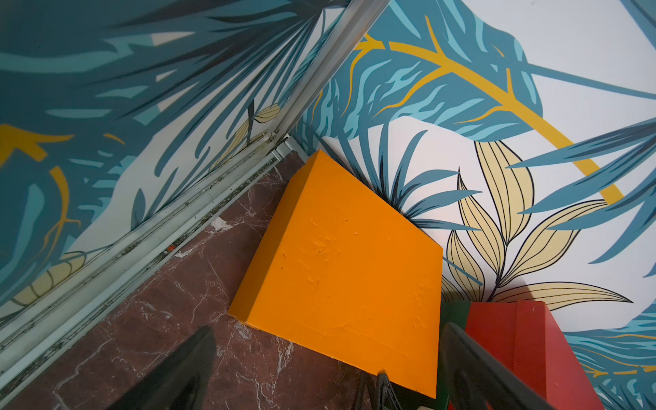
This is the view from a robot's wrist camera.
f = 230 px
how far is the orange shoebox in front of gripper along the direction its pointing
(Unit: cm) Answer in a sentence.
The along-axis distance from the fingertips to the orange shoebox works out to 17.7 cm.
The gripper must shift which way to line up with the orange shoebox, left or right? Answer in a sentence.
Relative to the gripper, the orange shoebox is on the right.
